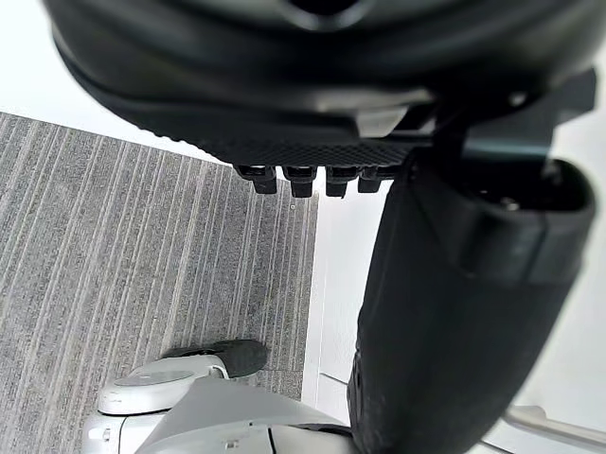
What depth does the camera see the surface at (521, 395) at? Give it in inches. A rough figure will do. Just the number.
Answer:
7
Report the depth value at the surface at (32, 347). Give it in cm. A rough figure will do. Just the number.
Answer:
48
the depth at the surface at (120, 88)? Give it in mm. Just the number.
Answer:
50
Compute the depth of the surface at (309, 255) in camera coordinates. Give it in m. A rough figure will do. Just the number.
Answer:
0.69
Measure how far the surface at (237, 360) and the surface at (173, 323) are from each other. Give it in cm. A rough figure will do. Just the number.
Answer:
14
